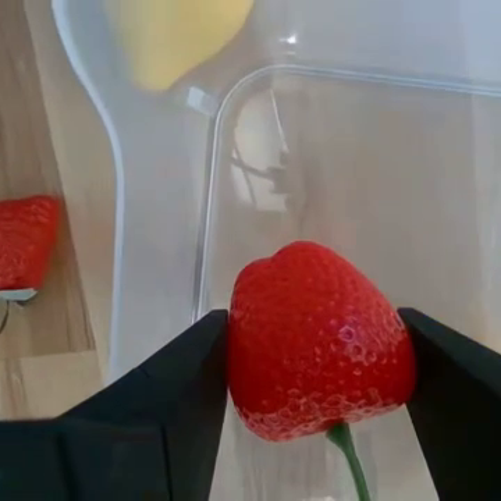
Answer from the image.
Q1. Check whether the red toy strawberry at (x=317, y=341) sits less than 1 cm away from the jaw tips. (Y/N)
A1. N

